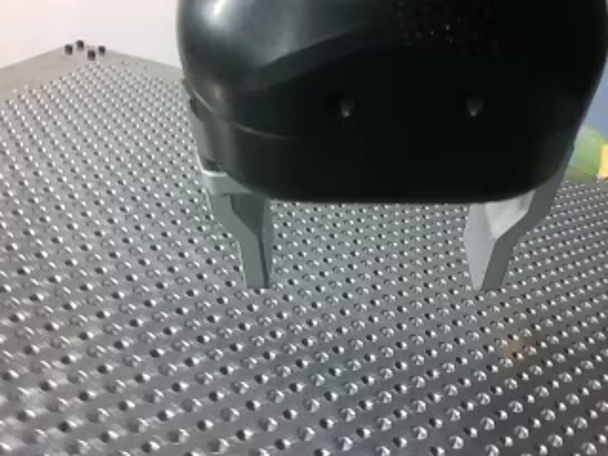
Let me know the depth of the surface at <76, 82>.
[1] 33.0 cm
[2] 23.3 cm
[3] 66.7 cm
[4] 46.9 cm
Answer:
3
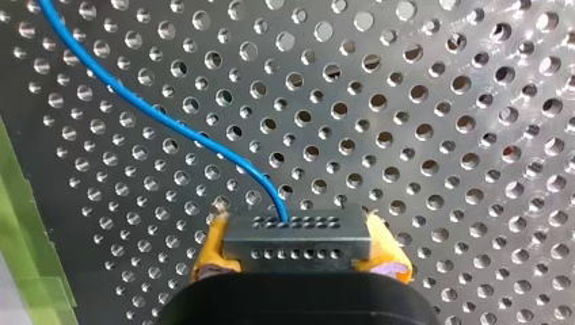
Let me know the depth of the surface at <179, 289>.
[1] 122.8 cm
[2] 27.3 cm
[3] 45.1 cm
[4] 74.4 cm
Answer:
2
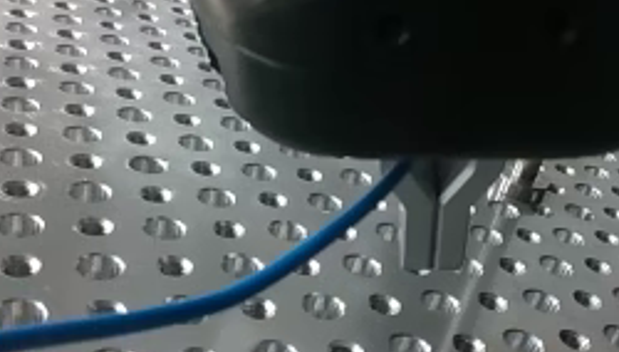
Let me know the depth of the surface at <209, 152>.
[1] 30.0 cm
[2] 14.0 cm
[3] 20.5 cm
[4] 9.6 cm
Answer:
3
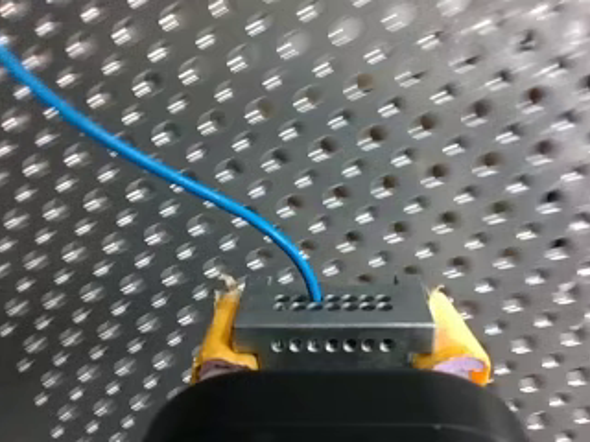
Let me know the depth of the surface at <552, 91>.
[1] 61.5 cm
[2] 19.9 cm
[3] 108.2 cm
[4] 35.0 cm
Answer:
2
